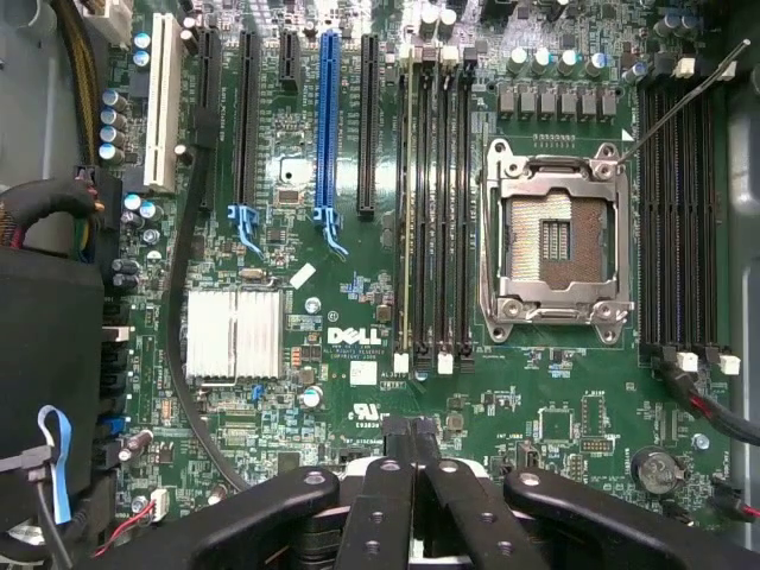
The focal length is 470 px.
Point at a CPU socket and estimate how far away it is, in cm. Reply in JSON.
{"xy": [555, 220], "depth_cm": 23.5}
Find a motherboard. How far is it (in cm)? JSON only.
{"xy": [429, 240], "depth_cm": 23.4}
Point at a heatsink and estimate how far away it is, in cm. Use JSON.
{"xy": [233, 325], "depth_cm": 22.7}
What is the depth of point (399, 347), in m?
0.230
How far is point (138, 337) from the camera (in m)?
0.232
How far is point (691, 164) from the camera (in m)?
0.239
